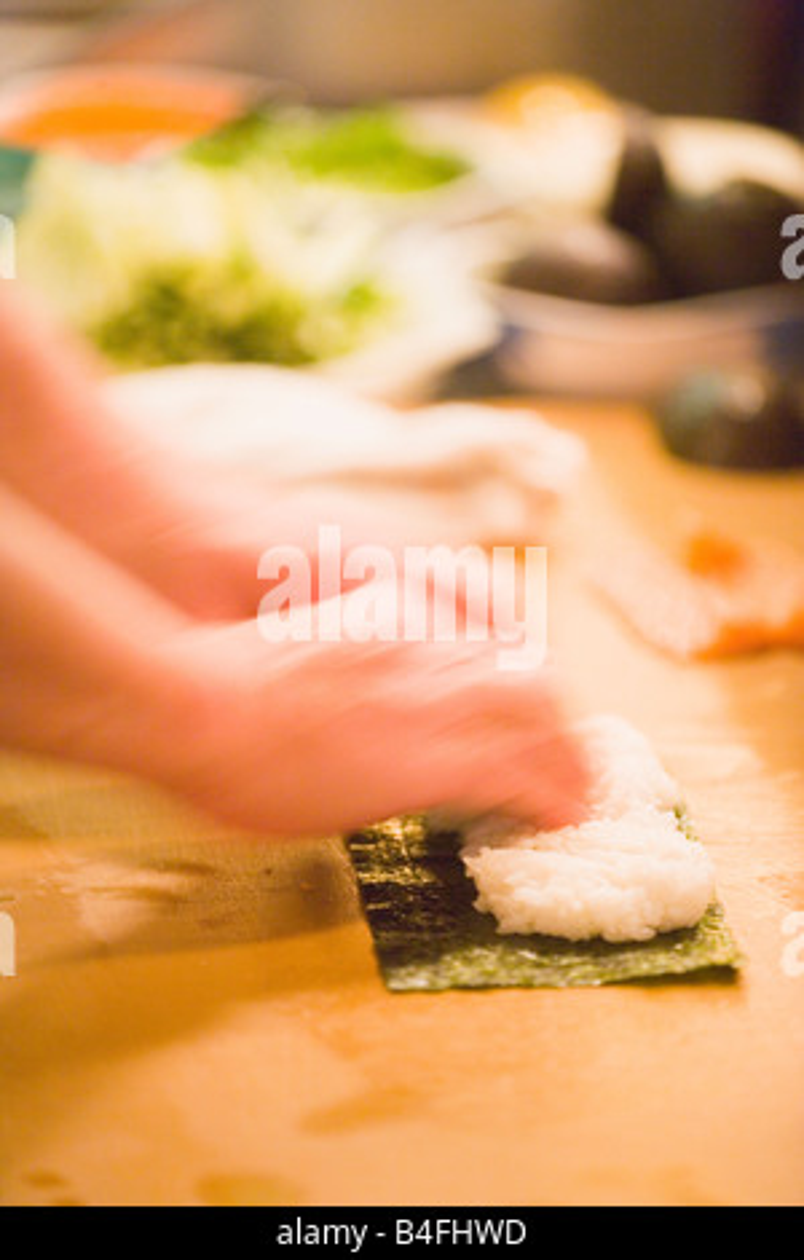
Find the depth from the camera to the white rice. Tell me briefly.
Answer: The white rice sits about 69.1 centimeters away.
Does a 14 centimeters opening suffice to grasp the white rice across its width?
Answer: Yes
